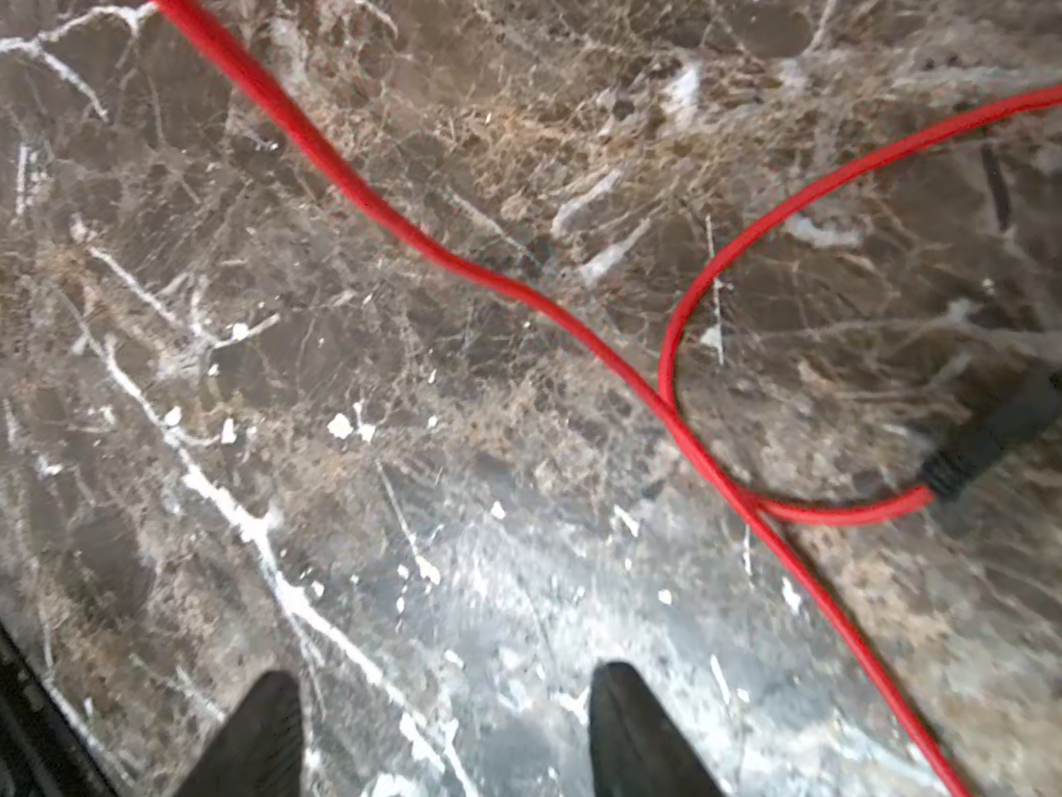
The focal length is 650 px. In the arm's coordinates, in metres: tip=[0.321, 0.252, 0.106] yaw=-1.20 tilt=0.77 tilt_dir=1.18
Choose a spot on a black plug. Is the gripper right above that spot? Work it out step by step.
Black plug: pixel (994, 431)
Where the gripper would land: (642, 546)
Error right in the picture ≈ 0.072 m
Error up in the picture ≈ 0.032 m
Picture right, in the arm's axes = (cos(yaw), sin(yaw)) = (cos(-1.20), sin(-1.20)) = (0.362, -0.932)
Picture up, in the arm's axes = (-sin(yaw), cos(yaw)) = (0.932, 0.362)
Move = error right * picture right + error up * picture up = 0.072 * (0.362, -0.932) + 0.032 * (0.932, 0.362) = (0.056, -0.056) m
Target = tip + move = (0.321, 0.252) + (0.056, -0.056) = (0.377, 0.196) m
Length of the move = sqrt(0.056^2 + (-0.056)^2) = 0.079 m
Lined up (within 0.02 m)? 0.079 >= 0.02, so no
